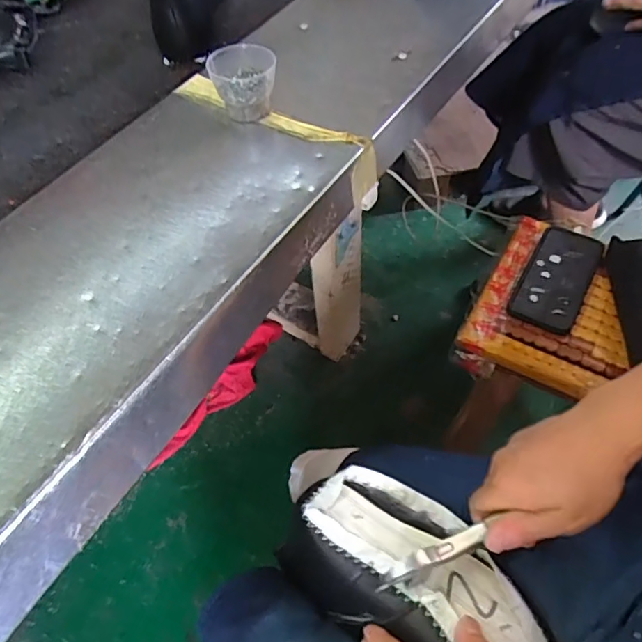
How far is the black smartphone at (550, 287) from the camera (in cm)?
67.8
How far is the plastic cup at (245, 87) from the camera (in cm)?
51.0
